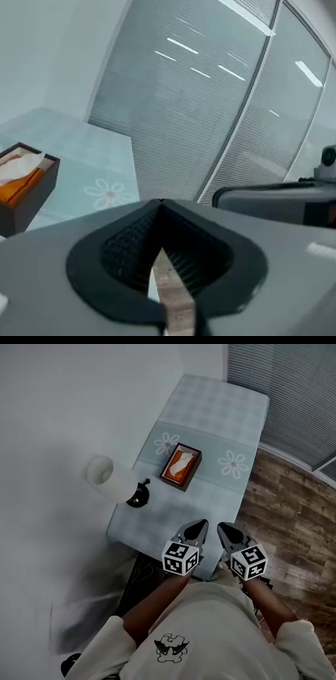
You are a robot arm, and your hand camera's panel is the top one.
The picture puts the point at <185, 80> at a depth of 0.96 metres.
Relative to the camera, the point at <49, 204> sits at a depth of 0.37 metres.
In the real scene, the point at <145, 154> and the point at <211, 136> are separated by 0.51 metres, point to point.
Of the point at <297, 137> and the point at <145, 154>, the one with the larger depth is the point at <297, 137>.
The actual distance between the point at <281, 7> and the point at <297, 137> is close to 1.31 metres.
From the lens, the point at <281, 7> is about 0.79 metres away.
The camera is separated from the point at <171, 122> by 1.08 metres.
